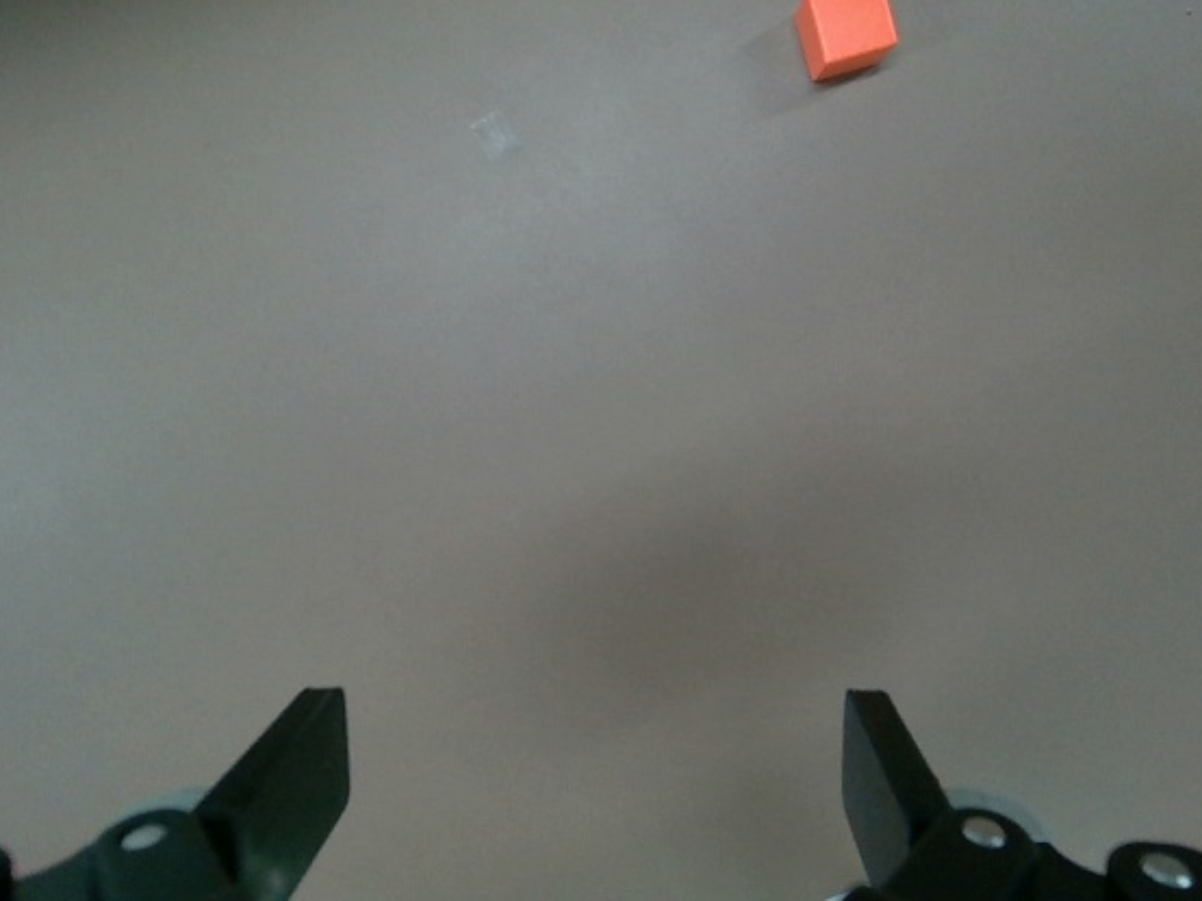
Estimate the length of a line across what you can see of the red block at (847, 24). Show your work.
Physical size ≈ 5.8 cm
Edge pixels: (801, 37), (892, 13)
Size in pixels = √((892 - 801)² + (37 - 13)²) = 94 px
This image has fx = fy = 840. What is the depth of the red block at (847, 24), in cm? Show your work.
Distance = focal length × physical size / size in pixels = 840 × 5.8 / 94 = 51.8 cm
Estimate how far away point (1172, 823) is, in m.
0.65
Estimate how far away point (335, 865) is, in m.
0.65
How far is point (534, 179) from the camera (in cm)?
58.8
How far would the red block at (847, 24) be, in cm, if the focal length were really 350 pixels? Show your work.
Distance = focal length × physical size / size in pixels = 350 × 5.8 / 94 = 21.6 cm
